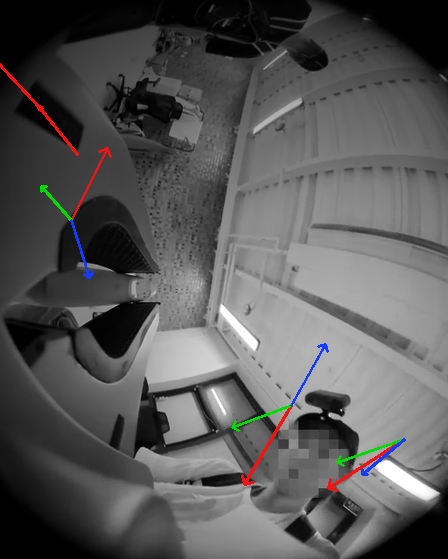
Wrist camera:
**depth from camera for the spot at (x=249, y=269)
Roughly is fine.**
about 2.6 m

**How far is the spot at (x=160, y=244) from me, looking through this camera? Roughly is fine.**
about 2.3 m

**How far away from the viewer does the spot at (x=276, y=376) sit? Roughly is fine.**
about 1.9 m

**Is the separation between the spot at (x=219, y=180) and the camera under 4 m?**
yes

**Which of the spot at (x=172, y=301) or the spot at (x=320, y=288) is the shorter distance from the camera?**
the spot at (x=320, y=288)

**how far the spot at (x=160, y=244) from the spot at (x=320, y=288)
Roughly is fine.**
about 2.6 m

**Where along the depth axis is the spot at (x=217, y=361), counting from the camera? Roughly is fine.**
about 2.4 m

